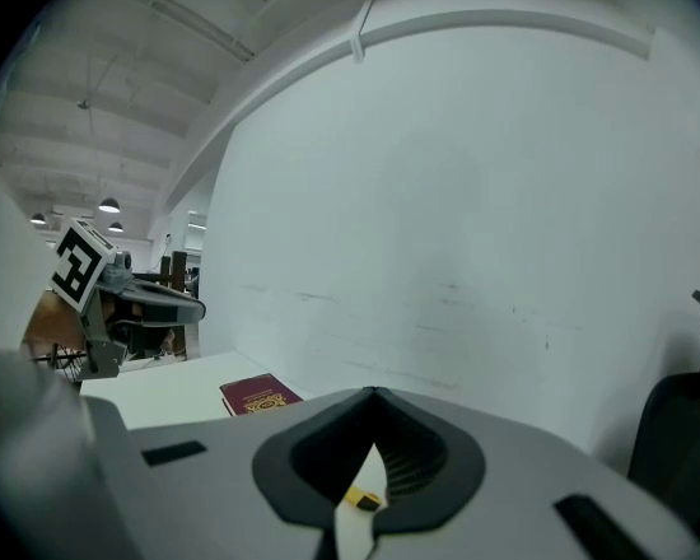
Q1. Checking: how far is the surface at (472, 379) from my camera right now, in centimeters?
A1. I'd estimate 30.7 cm.

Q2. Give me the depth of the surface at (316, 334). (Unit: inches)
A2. Somewhere near 20.8 in.

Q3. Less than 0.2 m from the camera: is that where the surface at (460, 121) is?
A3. nope

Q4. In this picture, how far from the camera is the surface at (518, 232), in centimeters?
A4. 28.6 cm, roughly.

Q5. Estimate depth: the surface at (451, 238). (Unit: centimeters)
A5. Roughly 35.9 cm.

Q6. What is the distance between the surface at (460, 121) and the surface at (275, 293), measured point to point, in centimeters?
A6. Roughly 73.3 cm.

